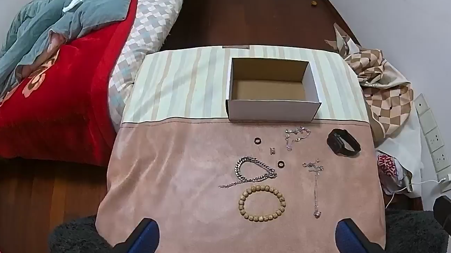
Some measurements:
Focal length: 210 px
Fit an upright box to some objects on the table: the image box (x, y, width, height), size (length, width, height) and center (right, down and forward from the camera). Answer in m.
black wristband: [327, 129, 34, 28], [0.071, 0.062, 0.032], [0.248, 0.027, 0.394] m
open cardboard box: [226, 57, 95, 65], [0.191, 0.139, 0.068], [0.098, -0.083, 0.447] m

